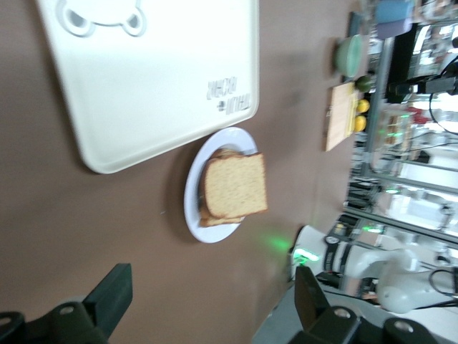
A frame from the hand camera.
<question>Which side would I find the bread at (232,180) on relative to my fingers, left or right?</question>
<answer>It's right for the bread at (232,180).</answer>
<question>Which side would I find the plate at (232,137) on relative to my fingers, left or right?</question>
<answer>It's right for the plate at (232,137).</answer>
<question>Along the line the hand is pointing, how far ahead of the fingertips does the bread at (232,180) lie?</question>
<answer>Approx. 32.1 cm.</answer>
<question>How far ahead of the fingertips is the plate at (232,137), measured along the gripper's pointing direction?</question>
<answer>35.8 cm forward.</answer>
